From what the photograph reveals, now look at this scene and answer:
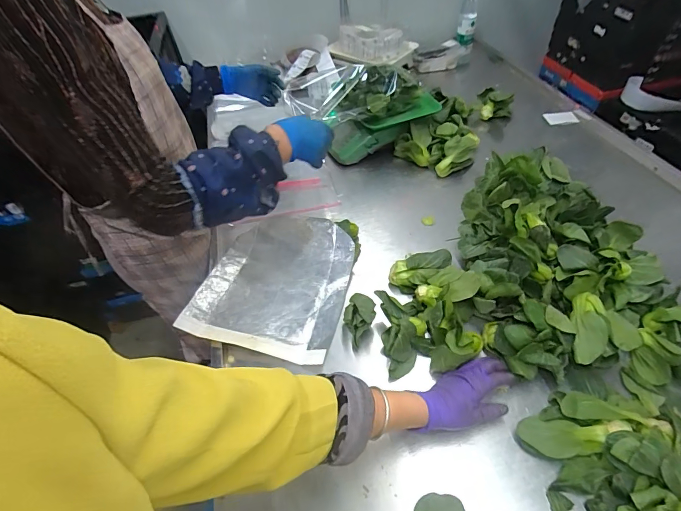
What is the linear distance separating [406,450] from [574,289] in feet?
1.237

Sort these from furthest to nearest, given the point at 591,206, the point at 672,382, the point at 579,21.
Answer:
the point at 579,21
the point at 591,206
the point at 672,382

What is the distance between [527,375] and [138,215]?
1.994 feet

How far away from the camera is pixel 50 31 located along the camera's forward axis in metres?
0.407

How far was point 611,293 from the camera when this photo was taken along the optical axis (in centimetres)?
63.6

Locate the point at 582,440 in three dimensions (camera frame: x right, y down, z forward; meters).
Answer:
(0.317, 0.242, 0.489)

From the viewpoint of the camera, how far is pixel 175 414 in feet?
0.780

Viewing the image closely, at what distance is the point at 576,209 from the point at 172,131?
73.5 cm

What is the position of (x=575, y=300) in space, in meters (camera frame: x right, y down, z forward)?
(0.382, 0.073, 0.607)

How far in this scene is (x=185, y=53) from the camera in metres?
1.234

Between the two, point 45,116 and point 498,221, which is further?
point 498,221

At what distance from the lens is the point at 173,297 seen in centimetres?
79.7

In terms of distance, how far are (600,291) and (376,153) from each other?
607 mm

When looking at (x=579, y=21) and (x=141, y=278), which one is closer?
(x=141, y=278)

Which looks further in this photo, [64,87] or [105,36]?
[105,36]

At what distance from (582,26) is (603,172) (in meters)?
1.001

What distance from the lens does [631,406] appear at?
0.527 m

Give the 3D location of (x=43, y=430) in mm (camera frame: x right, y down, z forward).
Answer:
(-124, 73, 155)

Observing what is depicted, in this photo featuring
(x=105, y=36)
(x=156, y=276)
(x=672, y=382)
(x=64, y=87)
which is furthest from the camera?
(x=156, y=276)

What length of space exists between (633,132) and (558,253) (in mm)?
1075

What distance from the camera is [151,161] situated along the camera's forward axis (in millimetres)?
499

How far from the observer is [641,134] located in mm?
1337

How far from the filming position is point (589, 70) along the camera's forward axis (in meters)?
1.562
